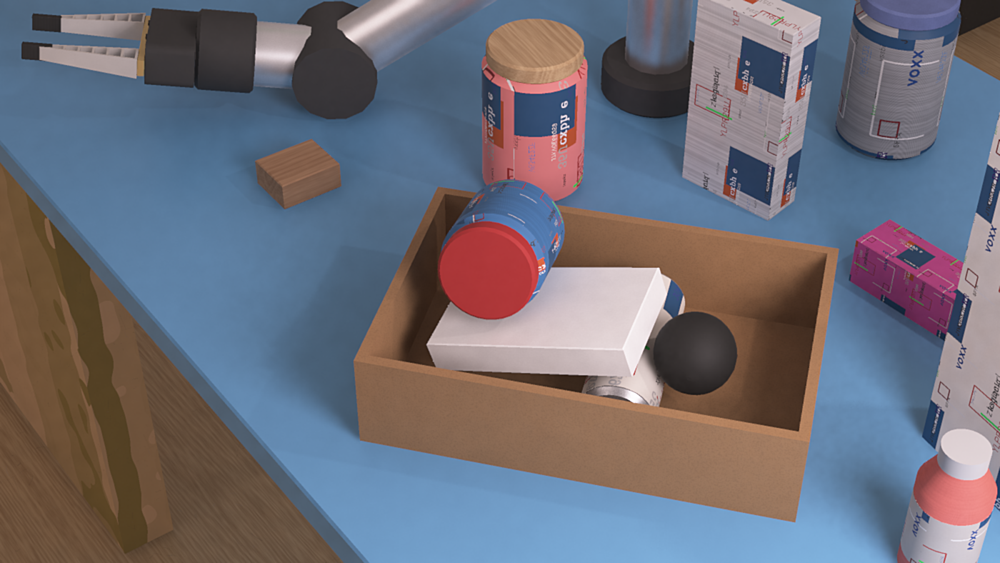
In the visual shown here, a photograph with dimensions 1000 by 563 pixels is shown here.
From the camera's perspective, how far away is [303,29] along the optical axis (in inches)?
54.54

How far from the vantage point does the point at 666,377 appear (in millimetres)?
1070

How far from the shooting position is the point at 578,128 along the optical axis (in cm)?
127.7

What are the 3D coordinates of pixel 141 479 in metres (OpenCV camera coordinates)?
(-0.477, 0.263, 2.117)

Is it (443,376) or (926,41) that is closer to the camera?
(443,376)

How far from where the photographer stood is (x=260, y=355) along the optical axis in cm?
117.0

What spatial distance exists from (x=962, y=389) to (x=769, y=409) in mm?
138

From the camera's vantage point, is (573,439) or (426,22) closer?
(573,439)

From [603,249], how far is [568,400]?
195mm

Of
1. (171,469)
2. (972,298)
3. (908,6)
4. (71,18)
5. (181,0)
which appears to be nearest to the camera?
(972,298)

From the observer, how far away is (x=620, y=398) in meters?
1.063

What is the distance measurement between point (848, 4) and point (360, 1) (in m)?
0.478

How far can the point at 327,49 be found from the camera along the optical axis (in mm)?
1354

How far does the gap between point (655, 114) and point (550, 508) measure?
18.38 inches

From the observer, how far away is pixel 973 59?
315.1cm

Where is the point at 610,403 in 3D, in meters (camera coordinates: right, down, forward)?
(0.071, 0.078, 1.024)

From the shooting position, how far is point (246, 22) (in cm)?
136.7
